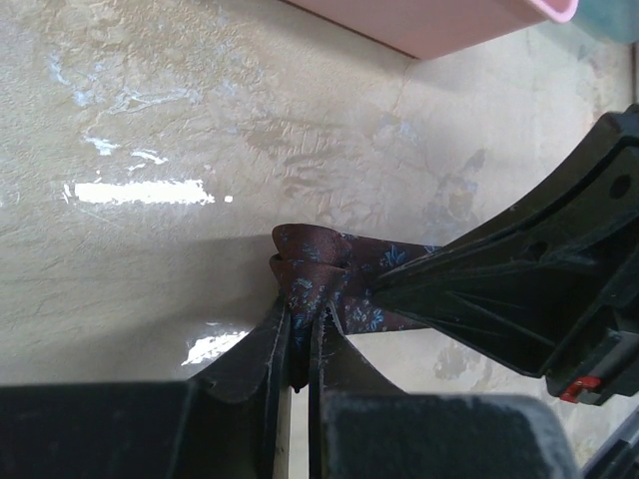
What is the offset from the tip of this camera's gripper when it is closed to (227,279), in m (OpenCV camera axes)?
(-0.037, -0.008, 0.028)

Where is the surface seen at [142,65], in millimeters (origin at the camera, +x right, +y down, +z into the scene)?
(-73, -71, 154)

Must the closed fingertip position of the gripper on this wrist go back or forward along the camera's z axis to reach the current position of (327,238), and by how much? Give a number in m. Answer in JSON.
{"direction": "back", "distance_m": 0.019}

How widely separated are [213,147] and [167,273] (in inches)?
2.30

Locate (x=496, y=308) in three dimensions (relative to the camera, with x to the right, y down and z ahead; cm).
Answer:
(7.2, 2.8, 16.4)

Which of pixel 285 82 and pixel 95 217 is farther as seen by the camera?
pixel 285 82

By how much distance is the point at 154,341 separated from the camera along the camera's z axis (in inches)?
6.19

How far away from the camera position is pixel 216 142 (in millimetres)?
172

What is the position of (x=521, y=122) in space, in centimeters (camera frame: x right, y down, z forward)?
(17.1, -10.5, 33.7)

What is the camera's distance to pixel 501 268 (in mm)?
147

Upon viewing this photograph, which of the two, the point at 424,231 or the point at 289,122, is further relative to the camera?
the point at 424,231

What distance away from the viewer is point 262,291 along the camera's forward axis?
18.7 cm

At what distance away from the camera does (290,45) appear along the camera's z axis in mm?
195

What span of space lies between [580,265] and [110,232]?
17.0 centimetres

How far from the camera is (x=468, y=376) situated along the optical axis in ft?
0.959

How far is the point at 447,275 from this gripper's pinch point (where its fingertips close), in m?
0.062

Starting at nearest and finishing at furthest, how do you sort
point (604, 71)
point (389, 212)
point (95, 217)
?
point (95, 217)
point (389, 212)
point (604, 71)

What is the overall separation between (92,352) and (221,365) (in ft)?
0.294

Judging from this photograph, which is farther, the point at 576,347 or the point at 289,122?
the point at 289,122

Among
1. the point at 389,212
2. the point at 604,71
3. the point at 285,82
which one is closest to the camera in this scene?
the point at 285,82

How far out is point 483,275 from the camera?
0.517 ft

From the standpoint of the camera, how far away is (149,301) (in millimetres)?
156

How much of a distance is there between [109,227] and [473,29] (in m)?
0.201

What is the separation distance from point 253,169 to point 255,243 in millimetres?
35

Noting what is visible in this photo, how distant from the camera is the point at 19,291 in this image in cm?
13.1

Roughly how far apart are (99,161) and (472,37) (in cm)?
19.8

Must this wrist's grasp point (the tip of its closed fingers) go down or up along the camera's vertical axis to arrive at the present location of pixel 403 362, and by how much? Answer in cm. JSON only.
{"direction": "down", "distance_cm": 5.2}
